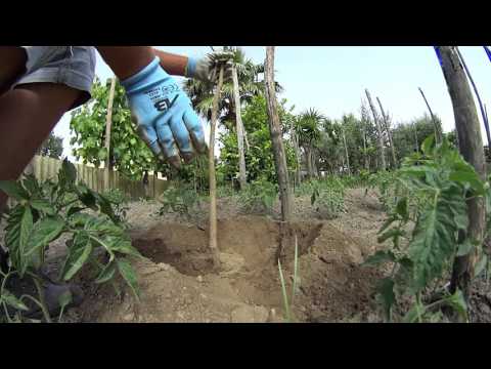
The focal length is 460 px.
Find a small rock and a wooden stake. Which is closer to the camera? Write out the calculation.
Small rock: pixel (250, 315), depth ≈ 80.4 cm
Wooden stake: pixel (212, 174), depth ≈ 129.2 cm
Compare the depths: 80.4 < 129.2
Closer to the camera: small rock
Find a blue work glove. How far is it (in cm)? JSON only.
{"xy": [164, 115], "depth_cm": 103.8}
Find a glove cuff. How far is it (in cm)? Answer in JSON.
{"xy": [143, 76], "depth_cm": 100.4}
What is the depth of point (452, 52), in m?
0.765
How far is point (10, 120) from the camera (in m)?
0.889
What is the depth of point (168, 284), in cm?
88.5
